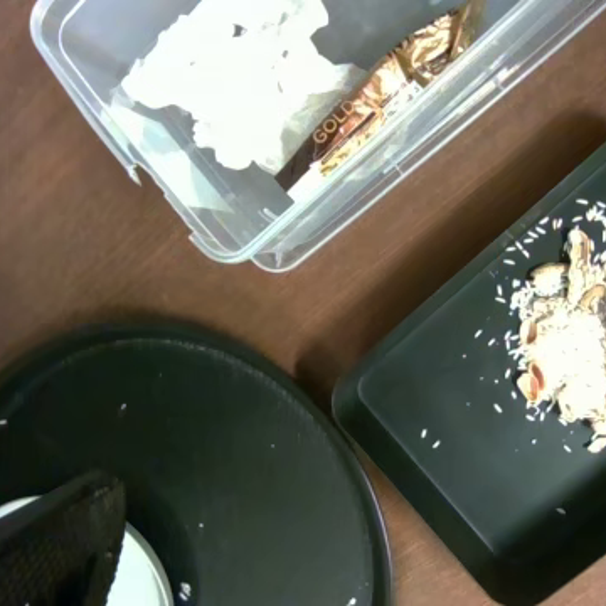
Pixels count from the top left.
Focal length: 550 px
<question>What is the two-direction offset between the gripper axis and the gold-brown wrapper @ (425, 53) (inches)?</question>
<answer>Right by 1.0 in; up by 2.8 in.</answer>
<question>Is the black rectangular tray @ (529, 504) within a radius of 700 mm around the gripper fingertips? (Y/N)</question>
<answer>Y.</answer>
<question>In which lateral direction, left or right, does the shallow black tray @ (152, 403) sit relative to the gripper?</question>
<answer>Left.</answer>
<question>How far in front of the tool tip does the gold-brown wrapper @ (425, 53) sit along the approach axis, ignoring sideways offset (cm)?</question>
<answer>29.9 cm.</answer>
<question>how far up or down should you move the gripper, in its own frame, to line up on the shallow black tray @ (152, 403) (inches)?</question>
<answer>Down by 6.5 in.</answer>
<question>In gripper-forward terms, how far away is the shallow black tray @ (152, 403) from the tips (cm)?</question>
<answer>26.4 cm.</answer>
